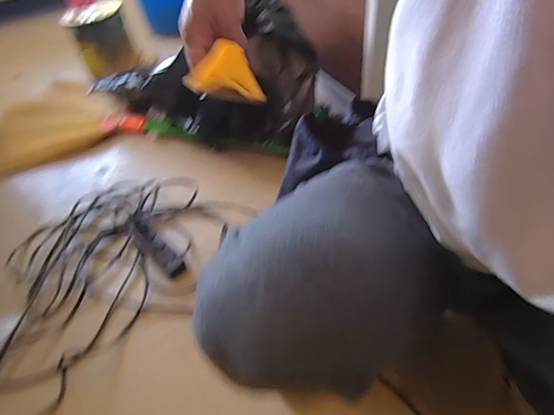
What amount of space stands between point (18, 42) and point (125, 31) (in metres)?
0.59

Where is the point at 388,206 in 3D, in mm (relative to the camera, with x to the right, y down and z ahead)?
(106, -1, 365)

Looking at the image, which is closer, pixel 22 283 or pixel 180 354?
pixel 180 354

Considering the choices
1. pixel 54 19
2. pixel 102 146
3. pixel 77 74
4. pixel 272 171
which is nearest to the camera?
pixel 272 171

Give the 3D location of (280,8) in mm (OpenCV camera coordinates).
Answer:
(6, -369, 716)

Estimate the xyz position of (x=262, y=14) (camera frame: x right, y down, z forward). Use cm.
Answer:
(-2.6, -35.2, 70.6)

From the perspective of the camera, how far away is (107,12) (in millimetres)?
1020

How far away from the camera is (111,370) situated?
0.56 meters

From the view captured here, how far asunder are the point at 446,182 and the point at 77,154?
91.2 centimetres

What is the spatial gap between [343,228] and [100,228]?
0.61 meters

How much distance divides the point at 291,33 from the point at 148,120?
0.42m

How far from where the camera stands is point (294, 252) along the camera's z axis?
0.839 feet

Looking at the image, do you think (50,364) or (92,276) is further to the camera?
(92,276)

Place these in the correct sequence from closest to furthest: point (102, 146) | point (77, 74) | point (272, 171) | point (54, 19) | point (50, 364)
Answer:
point (50, 364)
point (272, 171)
point (102, 146)
point (77, 74)
point (54, 19)

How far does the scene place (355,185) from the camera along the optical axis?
0.38 meters

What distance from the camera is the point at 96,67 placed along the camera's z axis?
1.06 metres

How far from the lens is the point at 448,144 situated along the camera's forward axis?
8.86 inches

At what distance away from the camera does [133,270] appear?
0.68 m

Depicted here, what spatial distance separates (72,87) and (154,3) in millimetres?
391

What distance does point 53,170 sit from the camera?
902 mm

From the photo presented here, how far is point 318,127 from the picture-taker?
493 mm

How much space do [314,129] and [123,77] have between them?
0.65 meters
